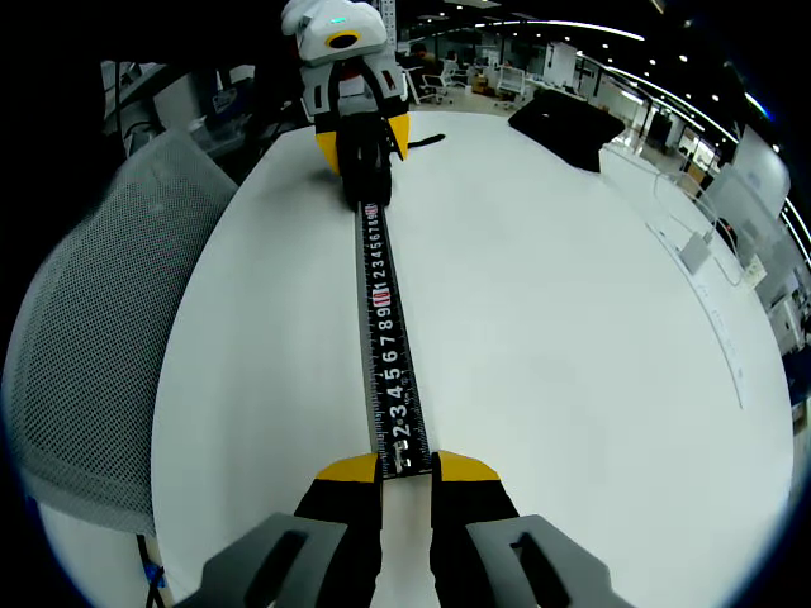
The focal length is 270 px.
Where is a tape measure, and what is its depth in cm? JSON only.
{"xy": [403, 450], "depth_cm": 11.5}
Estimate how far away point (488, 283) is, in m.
0.183
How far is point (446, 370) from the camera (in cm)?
15.1
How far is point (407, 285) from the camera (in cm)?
18.4
